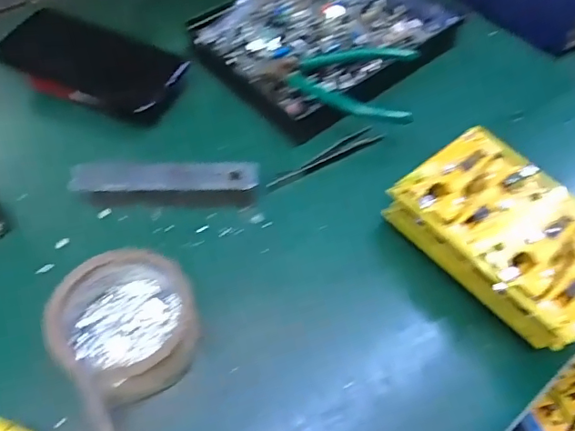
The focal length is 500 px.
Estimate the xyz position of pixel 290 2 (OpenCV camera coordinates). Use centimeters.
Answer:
(0.3, -22.0, 52.5)

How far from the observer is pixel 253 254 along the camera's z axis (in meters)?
0.38

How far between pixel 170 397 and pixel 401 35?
38.0 centimetres

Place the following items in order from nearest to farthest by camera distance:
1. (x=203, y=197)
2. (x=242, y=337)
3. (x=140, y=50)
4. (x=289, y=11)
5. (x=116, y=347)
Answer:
(x=116, y=347) < (x=242, y=337) < (x=203, y=197) < (x=140, y=50) < (x=289, y=11)

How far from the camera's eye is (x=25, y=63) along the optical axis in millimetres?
455

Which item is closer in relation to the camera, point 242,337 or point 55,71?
point 242,337

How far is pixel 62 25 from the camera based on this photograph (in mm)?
449

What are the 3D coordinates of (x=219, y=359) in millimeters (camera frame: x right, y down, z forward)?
(-48, 102, 354)

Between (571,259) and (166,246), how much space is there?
0.28m

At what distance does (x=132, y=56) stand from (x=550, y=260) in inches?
14.55

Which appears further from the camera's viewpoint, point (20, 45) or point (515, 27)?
point (515, 27)

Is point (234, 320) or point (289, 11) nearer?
point (234, 320)

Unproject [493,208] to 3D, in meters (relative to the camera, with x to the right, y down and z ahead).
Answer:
(0.137, -0.004, 0.338)

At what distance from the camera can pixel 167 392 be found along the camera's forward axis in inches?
13.10

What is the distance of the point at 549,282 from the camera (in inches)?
12.28

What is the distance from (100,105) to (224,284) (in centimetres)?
20.7

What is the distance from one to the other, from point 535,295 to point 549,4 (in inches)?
13.22

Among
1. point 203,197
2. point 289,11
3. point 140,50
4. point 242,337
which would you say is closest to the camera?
point 242,337

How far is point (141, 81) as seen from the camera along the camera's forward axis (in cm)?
45.0

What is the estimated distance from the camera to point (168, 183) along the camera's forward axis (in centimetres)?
38.3

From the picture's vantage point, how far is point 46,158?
42.1cm

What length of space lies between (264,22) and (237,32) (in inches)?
1.23

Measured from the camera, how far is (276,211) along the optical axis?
1.314 feet
